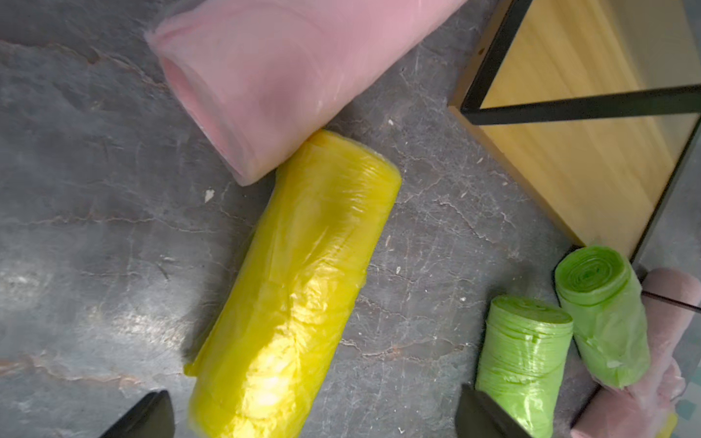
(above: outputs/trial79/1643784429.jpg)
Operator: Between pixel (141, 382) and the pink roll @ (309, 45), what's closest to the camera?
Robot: The pink roll @ (309, 45)
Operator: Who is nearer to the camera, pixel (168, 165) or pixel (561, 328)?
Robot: Pixel (168, 165)
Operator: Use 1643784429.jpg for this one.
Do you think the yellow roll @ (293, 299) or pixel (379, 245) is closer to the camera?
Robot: The yellow roll @ (293, 299)
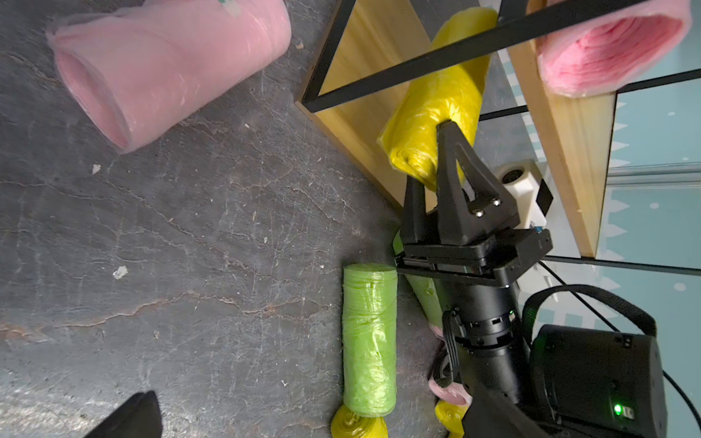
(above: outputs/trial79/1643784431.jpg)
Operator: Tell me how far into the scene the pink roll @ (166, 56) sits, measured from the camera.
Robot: 162 mm
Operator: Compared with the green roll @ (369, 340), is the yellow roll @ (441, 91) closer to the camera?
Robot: Yes
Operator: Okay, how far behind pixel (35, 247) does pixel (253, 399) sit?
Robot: 104 mm
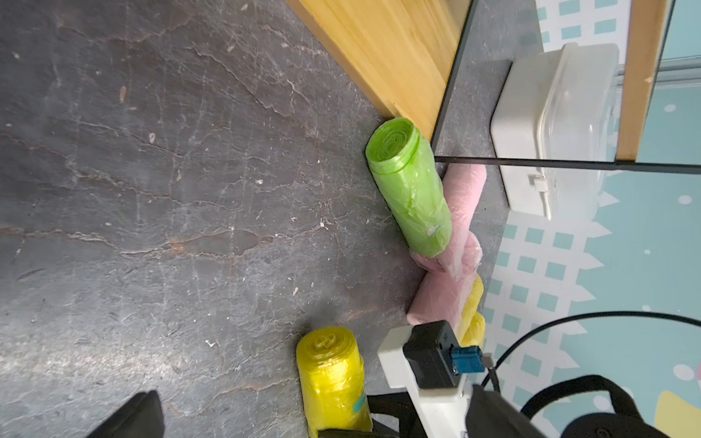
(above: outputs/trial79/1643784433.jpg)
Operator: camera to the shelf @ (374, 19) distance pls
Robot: 267 mm
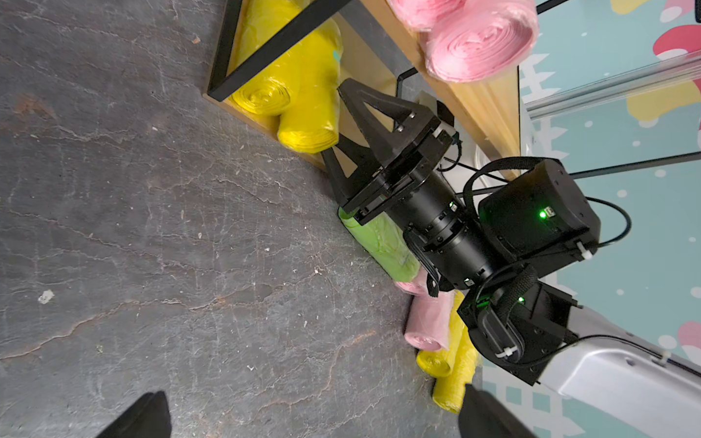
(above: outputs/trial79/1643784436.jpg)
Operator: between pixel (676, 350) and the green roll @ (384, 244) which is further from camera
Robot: Pixel (676, 350)
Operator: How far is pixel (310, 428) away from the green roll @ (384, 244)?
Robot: 205 mm
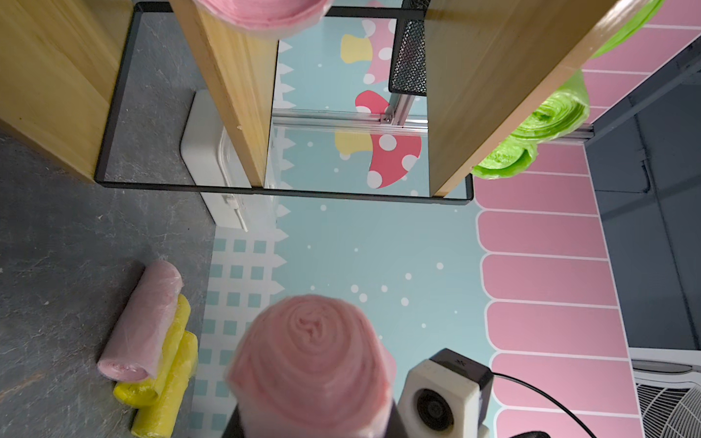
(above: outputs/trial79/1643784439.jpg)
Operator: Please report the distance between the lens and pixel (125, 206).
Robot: 345 mm
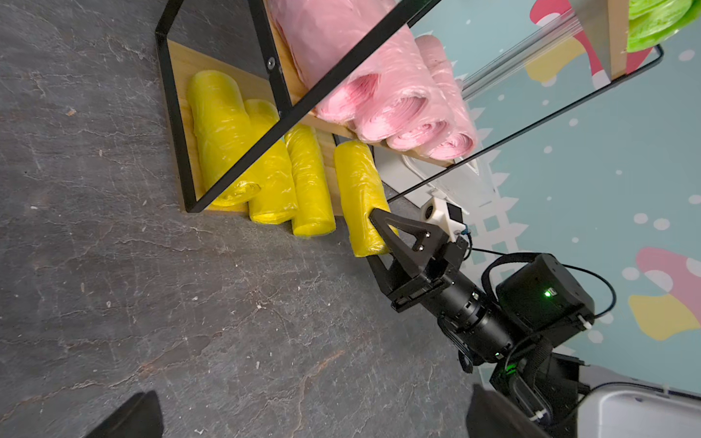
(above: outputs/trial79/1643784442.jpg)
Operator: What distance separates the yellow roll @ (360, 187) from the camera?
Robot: 381 mm
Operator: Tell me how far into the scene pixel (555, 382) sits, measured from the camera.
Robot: 349 mm
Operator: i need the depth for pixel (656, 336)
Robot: 591 mm
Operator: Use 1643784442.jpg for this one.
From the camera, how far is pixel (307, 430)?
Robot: 326 mm
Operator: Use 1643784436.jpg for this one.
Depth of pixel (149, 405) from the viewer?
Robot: 84 mm
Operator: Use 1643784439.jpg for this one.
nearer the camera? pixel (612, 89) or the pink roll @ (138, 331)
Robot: The pink roll @ (138, 331)
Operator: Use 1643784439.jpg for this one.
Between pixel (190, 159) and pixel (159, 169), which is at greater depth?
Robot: Pixel (190, 159)
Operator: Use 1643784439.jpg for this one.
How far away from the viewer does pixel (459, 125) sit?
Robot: 259 mm
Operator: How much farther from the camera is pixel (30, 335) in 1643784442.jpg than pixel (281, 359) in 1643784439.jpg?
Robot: 115 mm
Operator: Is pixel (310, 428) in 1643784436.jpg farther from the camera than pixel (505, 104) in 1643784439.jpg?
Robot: Yes
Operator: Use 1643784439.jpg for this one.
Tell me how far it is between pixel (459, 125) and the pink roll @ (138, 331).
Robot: 362 mm
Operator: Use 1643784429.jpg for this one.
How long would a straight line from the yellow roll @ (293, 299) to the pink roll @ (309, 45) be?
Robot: 88 mm
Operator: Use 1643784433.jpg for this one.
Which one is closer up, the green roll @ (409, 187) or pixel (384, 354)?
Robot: Pixel (384, 354)
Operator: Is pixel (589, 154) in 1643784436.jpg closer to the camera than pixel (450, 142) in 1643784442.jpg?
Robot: No
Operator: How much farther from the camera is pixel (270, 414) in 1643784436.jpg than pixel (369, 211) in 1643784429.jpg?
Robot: 154 mm
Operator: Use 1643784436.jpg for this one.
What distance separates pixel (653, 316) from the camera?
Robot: 648 mm
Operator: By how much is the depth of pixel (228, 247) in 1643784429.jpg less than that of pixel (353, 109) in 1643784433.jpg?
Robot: 123 mm
